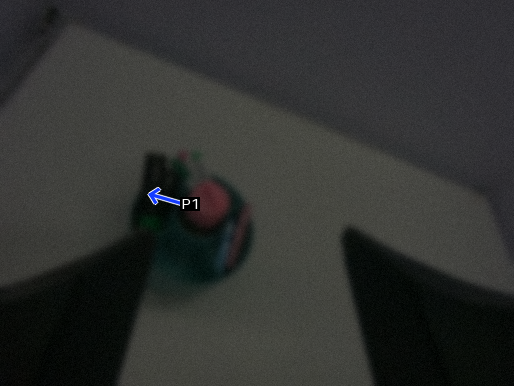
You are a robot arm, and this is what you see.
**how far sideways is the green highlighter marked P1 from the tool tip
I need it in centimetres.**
Left by 11.7 cm.

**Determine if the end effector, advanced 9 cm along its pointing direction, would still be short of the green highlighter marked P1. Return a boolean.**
True

